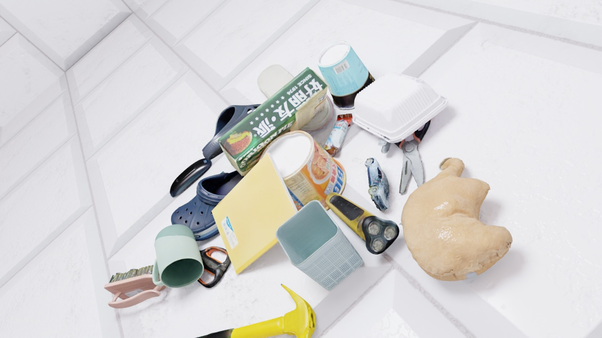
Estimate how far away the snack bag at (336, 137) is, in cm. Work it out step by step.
Opposite edges: (348, 113), (329, 154)
Physical size: about 9.5 cm
Size in the image = sqrt((348 - 329)^2 + (154 - 113)^2) = 45 px
Focal length: about 430 px
Depth = focal length * physical size / size in the image = 430 * 9.5 / 45 = 90.8 cm
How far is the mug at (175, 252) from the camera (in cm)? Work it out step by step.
Opposite edges: (178, 224), (178, 287)
Physical size: about 12.7 cm
Size in the image = 287 - 224 = 63 px
Depth = focal length * physical size / size in the image = 430 * 12.7 / 63 = 86.7 cm
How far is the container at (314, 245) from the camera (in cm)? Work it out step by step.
Opposite edges: (292, 216), (341, 281)
Physical size: about 13.1 cm
Size in the image = sqrt((341 - 292)^2 + (281 - 216)^2) = 81 px
Depth = focal length * physical size / size in the image = 430 * 13.1 / 81 = 69.5 cm
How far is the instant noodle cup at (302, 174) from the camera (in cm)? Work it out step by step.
Opposite edges: (273, 140), (327, 208)
Physical size: about 16.8 cm
Size in the image = sqrt((327 - 273)^2 + (208 - 140)^2) = 87 px
Depth = focal length * physical size / size in the image = 430 * 16.8 / 87 = 83.0 cm
